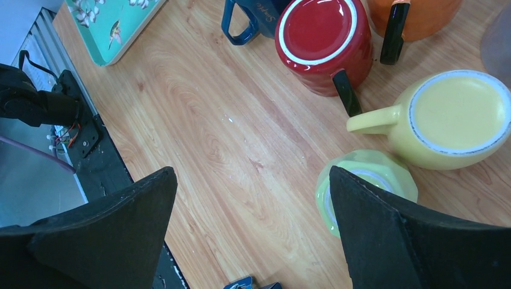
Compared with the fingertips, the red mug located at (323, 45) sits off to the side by 6.7 cm right.
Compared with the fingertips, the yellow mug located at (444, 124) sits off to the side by 13.2 cm right.
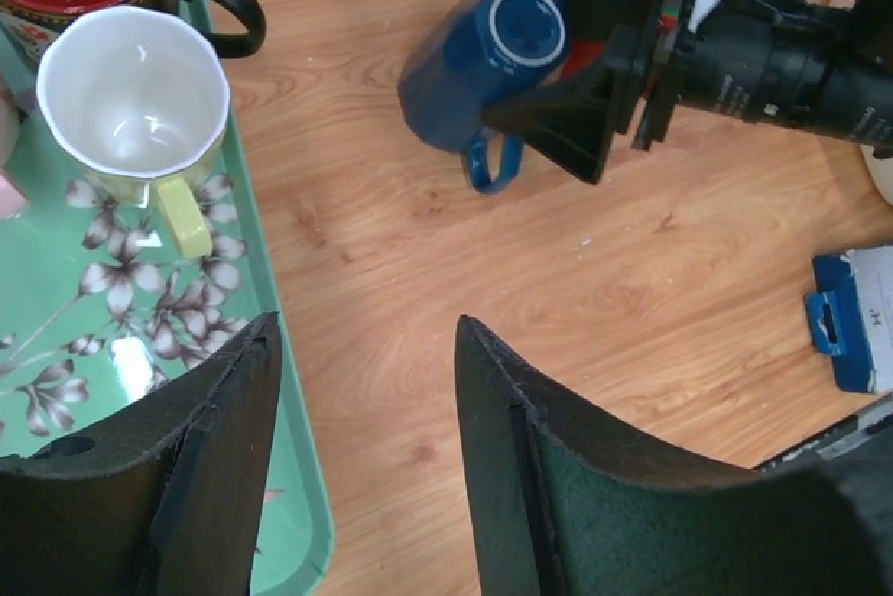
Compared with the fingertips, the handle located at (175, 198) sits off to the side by 9.2 cm left.
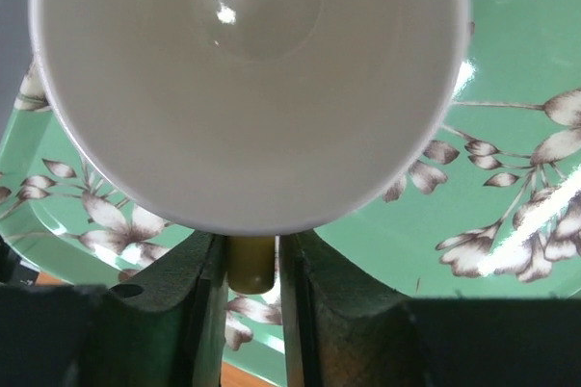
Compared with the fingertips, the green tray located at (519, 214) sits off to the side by 13.1 cm right.
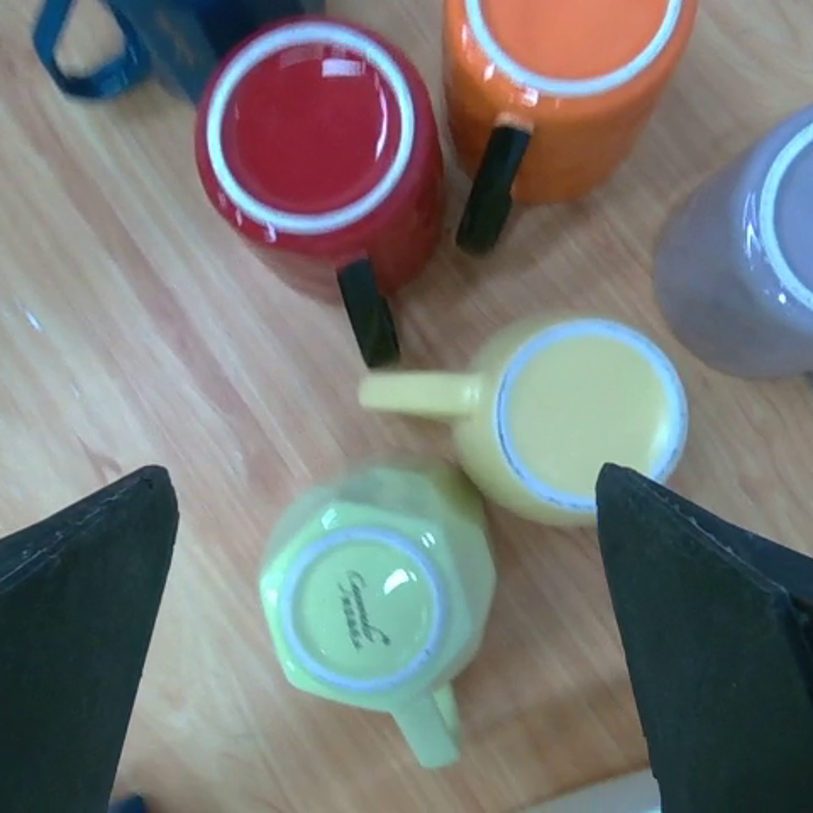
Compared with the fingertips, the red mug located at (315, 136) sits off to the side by 1.8 cm left.
